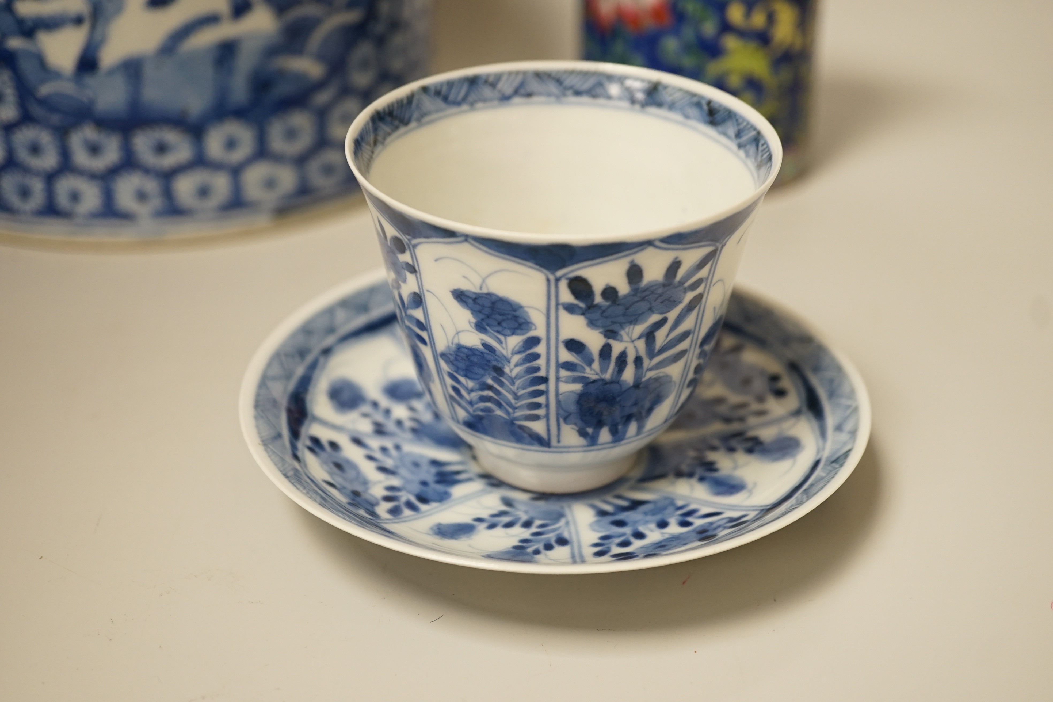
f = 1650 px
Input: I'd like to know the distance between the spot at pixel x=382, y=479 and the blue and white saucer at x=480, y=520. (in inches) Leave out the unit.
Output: 0.9
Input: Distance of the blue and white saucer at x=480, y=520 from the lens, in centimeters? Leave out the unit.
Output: 30.2
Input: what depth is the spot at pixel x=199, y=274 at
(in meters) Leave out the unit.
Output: 0.397
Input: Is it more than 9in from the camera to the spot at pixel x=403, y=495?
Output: yes
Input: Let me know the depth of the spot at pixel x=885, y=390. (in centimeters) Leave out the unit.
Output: 35.4
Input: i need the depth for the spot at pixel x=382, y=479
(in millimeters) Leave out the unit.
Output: 311
